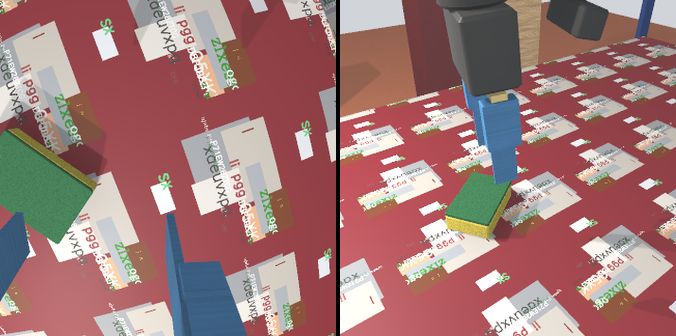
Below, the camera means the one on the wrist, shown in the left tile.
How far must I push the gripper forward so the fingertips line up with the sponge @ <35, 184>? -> 111 mm
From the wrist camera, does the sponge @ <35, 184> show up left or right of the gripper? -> left
